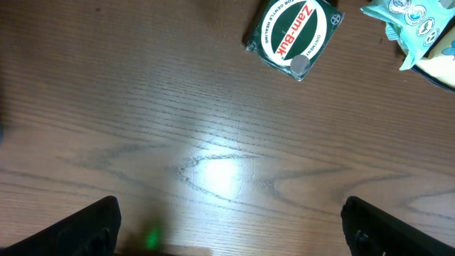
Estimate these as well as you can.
**Question:** Along the viewing direction, how far away is the green wipes packet at (297, 23)? Round it. Don't use digits.
**Answer:** eighteen centimetres

**Question:** Along the viewing direction, how far away is the teal wipes pack? Round it. Don't use digits.
**Answer:** seventeen centimetres

**Question:** Is the teal wipes pack leftwards compared to the claw?
**Answer:** no

**Question:** The green wipes packet at (297, 23) on the left side of the tool?
**Answer:** no

**Question:** How much should the hand move up or down, in its own frame, to line up with the green wipes packet at (297, 23)? Round it. Don't use digits.
**Answer:** seven centimetres up

**Question:** Robot, how far up or down in your own frame do you need to shift to line up with the teal wipes pack? Round it. Don't use digits.
**Answer:** seven centimetres up

